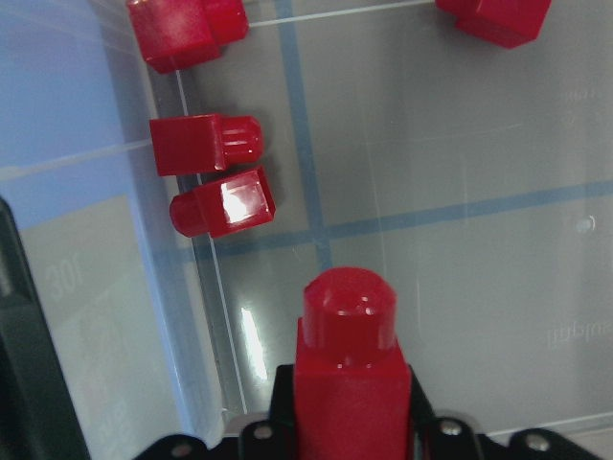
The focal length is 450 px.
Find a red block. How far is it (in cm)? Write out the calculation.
Location: (351, 374)
Endpoints: (295, 365), (405, 362)
Size in the image = √((405 − 295)² + (365 − 362)²) = 110 px
Physical size ≈ 3.1 cm
Depth = focal length × physical size / size in the image = 450 × 3.1 / 110 = 12.7 cm
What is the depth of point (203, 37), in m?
0.24
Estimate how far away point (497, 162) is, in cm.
29.8
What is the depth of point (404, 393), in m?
0.12
